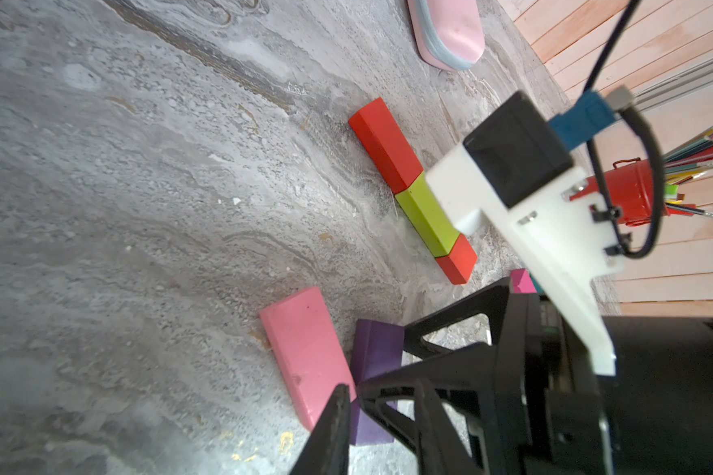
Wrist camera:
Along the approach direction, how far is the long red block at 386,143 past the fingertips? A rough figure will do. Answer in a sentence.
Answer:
For the fingertips to be even with the long red block at 386,143, the arm must advance 0.14 meters.
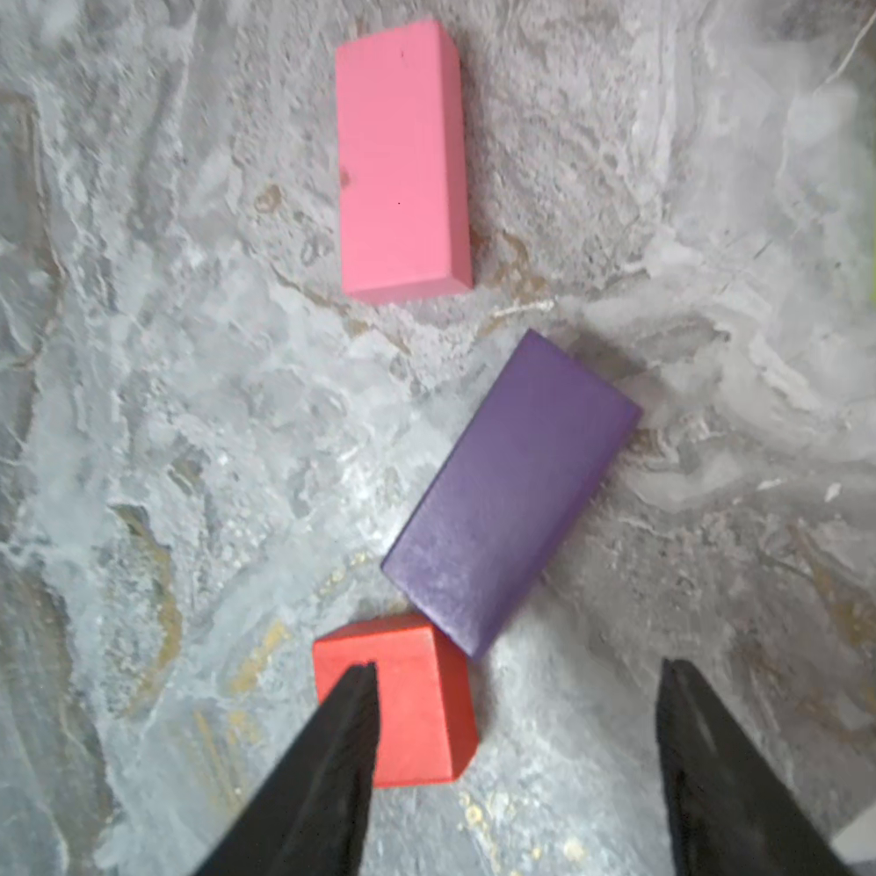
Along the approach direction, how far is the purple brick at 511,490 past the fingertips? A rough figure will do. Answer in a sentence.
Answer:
For the fingertips to be even with the purple brick at 511,490, the arm must advance 0.04 meters.
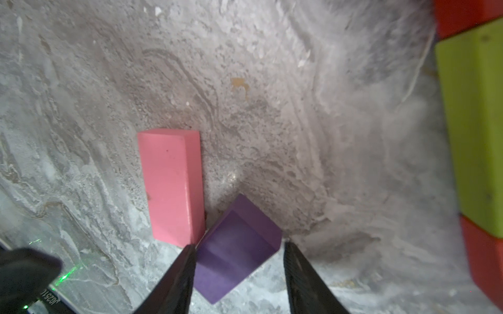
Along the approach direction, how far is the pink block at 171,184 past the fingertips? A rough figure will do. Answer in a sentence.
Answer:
For the fingertips to be even with the pink block at 171,184, the arm must advance 0.01 meters.
